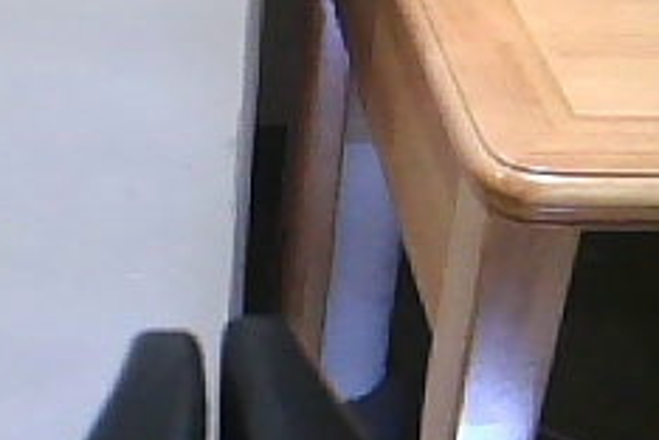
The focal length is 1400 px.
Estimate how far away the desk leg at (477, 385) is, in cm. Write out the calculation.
Real size ~ 4.9 cm
Edge pixels: (428, 375), (541, 399)
Size in pixels = sqrt((541 - 428)**2 + (399 - 375)**2) = 116 px
Depth = focal length * real size / size in pixels = 1400 * 4.9 / 116 = 59.1 cm
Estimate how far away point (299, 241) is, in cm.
111.3
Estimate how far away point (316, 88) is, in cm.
99.2
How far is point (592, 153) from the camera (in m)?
0.521
